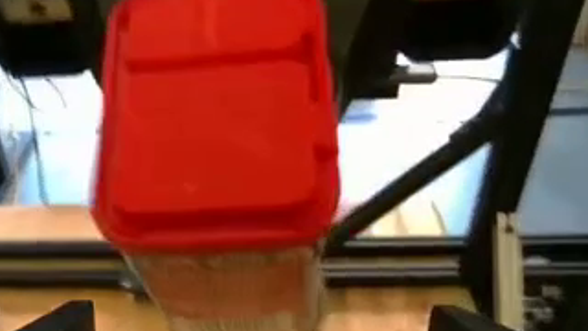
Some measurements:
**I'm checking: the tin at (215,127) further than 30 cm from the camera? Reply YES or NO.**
NO

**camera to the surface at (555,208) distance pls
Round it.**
Around 233 cm

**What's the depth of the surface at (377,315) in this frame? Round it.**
Around 69 cm

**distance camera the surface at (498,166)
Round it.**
Around 65 cm

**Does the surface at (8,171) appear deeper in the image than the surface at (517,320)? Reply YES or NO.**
YES

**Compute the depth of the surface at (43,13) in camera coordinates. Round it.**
Around 21 cm

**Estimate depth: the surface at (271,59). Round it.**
Around 12 cm

